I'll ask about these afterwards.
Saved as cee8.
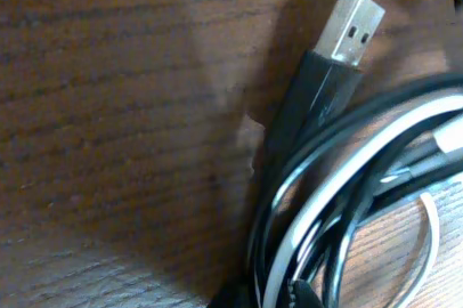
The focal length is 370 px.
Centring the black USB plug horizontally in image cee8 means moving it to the left.
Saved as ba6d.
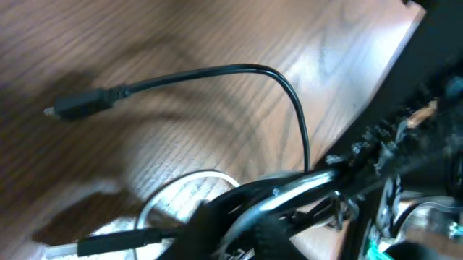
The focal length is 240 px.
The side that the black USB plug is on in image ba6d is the left.
